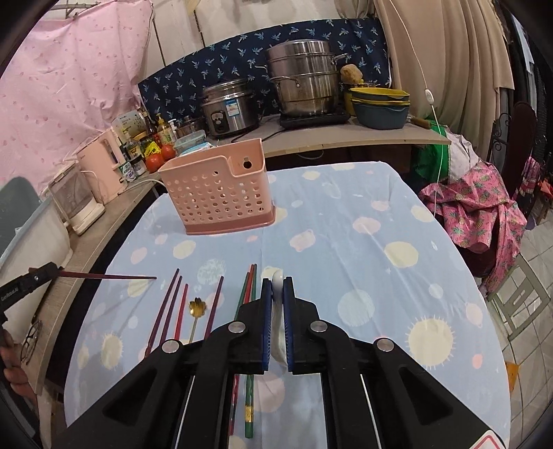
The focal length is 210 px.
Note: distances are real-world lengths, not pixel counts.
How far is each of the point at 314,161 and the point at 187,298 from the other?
22.92 inches

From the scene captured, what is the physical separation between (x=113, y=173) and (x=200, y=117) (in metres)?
0.65

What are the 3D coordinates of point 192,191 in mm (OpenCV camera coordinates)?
(-147, -69, 344)

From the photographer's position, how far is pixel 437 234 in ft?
0.94

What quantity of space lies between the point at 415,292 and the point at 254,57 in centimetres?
119.2

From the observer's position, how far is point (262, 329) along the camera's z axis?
0.08 meters

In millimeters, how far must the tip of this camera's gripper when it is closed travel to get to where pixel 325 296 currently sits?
147

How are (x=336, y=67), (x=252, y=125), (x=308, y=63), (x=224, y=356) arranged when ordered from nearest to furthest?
1. (x=224, y=356)
2. (x=308, y=63)
3. (x=336, y=67)
4. (x=252, y=125)

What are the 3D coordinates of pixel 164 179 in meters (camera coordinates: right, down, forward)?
(-0.200, -0.093, 0.333)

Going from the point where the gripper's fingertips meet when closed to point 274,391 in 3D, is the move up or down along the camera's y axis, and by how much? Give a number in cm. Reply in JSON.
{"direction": "down", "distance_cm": 12.9}

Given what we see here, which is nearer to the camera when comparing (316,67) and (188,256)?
(188,256)

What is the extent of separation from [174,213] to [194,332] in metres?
0.33

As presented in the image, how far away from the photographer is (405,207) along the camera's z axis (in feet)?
1.15

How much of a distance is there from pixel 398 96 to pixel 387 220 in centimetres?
53.5

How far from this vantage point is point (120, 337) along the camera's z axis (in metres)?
0.24

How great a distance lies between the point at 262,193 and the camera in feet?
1.16

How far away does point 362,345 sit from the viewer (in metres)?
0.07

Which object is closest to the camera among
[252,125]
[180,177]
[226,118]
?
[180,177]

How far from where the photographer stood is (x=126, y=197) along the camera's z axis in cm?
58.1

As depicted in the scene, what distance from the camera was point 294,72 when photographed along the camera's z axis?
2.033 feet

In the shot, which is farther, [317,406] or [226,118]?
[226,118]

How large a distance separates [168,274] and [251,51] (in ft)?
3.65

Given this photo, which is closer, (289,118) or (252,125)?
(289,118)

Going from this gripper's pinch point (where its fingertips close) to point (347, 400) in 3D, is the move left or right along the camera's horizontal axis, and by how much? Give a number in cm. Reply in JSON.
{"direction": "right", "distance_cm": 1.7}

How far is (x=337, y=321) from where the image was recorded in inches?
8.95

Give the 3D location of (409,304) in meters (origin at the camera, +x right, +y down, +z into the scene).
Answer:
(0.163, 0.089, 0.218)

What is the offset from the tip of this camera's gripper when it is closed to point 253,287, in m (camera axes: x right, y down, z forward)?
(-0.035, 0.039, 0.159)
